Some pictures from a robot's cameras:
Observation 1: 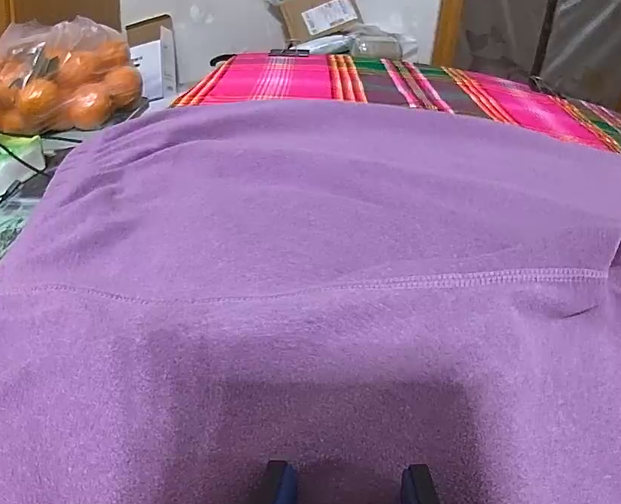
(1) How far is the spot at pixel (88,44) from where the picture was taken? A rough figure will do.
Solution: 68 centimetres.
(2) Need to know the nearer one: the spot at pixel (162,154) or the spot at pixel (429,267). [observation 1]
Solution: The spot at pixel (429,267).
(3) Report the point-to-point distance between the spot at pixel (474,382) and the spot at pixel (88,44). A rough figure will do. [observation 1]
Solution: 80 centimetres.
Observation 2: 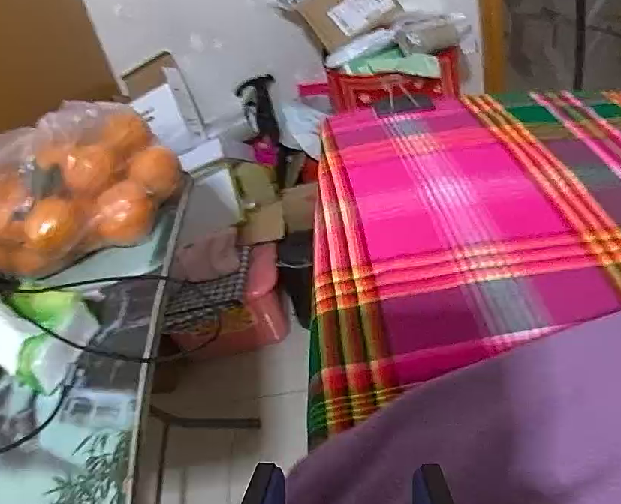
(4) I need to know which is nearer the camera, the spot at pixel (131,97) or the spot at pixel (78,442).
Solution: The spot at pixel (78,442).
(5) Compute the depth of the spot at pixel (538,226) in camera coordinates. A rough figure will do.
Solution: 23 centimetres.
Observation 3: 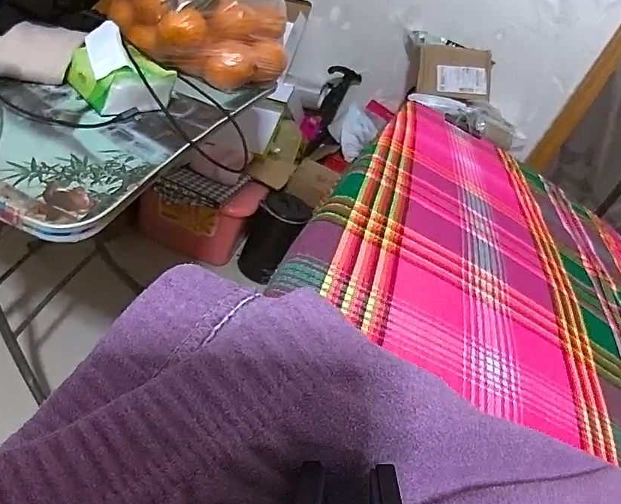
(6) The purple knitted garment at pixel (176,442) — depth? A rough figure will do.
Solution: 10 centimetres.
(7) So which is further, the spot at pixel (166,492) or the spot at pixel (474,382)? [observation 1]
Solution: The spot at pixel (474,382).
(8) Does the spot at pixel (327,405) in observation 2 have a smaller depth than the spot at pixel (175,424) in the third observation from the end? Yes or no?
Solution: No.
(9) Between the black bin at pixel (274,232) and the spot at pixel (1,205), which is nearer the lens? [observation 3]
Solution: The spot at pixel (1,205).
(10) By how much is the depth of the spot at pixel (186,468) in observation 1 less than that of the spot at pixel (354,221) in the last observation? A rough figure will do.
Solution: 13 centimetres.
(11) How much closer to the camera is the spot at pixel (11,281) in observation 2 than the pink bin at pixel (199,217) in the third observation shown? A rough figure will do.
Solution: 60 centimetres.
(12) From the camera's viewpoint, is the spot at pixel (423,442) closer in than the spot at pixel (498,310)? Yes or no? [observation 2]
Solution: Yes.
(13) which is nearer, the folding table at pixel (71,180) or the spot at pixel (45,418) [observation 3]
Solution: The spot at pixel (45,418).
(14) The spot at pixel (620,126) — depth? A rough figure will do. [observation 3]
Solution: 139 centimetres.
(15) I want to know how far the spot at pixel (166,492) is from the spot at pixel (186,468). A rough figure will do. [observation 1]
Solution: 1 centimetre.
